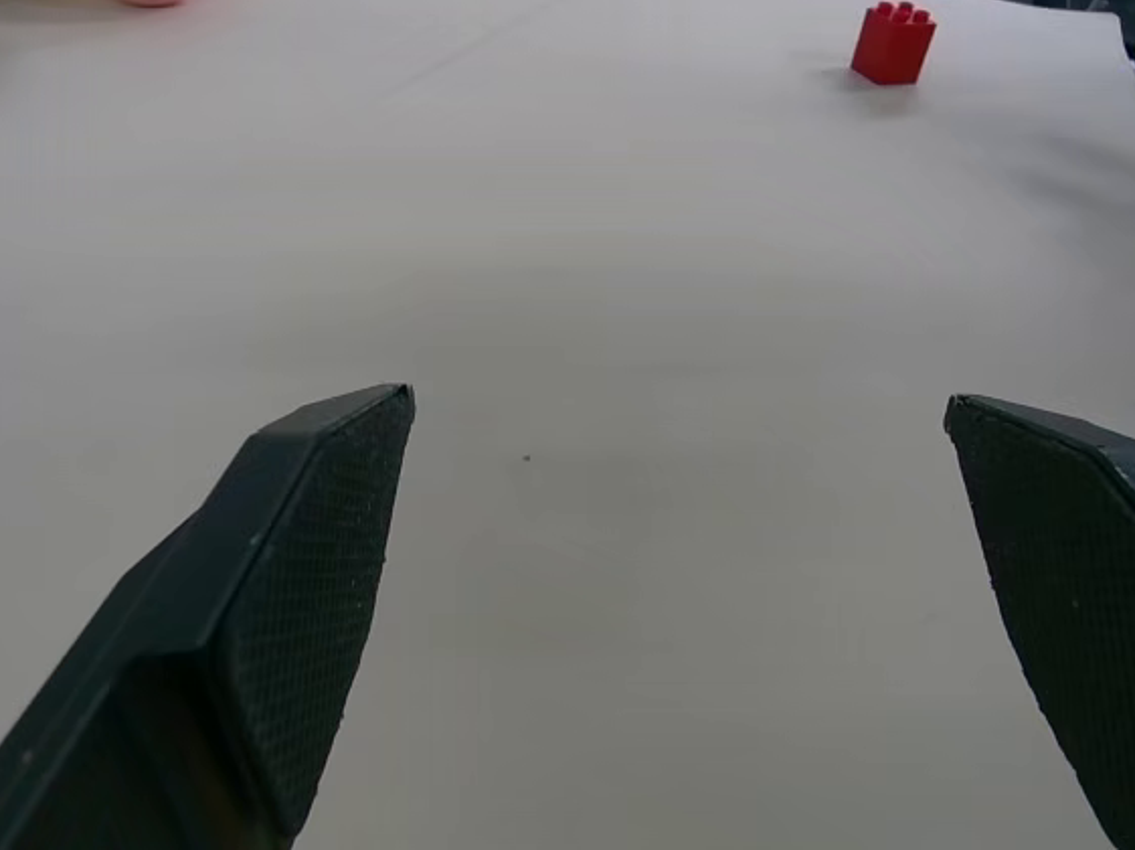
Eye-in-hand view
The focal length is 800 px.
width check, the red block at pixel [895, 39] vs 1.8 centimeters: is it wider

yep

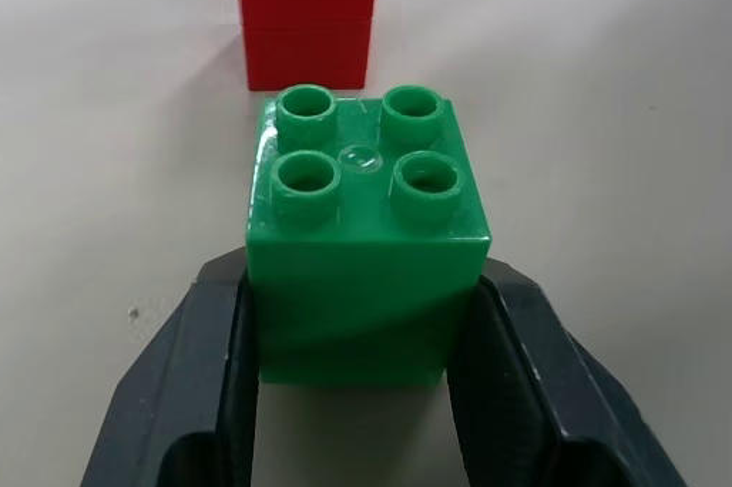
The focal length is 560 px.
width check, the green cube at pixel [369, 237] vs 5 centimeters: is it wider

nope

